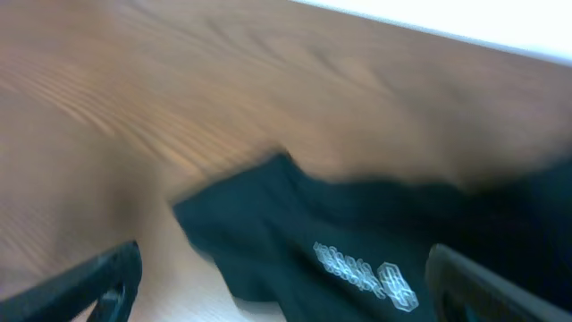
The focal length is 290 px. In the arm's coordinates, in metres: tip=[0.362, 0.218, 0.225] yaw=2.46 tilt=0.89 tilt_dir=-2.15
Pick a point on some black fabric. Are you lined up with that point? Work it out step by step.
Black fabric: at (264, 218)
Spot straight below the gripper: (313, 290)
Offset right in the image: about -0.053 m
Offset up in the image: about 0.077 m
Image right, in the arm's axes = (cos(yaw), sin(yaw)) = (cos(2.46), sin(2.46)) = (-0.777, 0.630)
Image up, in the arm's axes = (-sin(yaw), cos(yaw)) = (-0.630, -0.777)
Move = offset right * image right + offset up * image up = -0.053 * (-0.777, 0.630) + 0.077 * (-0.630, -0.777) = (-0.007, -0.093) m
Target = tip + move = (0.362, 0.218) + (-0.007, -0.093) = (0.355, 0.125) m
Length of the move = sqrt((-0.007)^2 + (-0.093)^2) = 0.093 m
Lined up (within 0.02 m)? 0.093 >= 0.02, so no
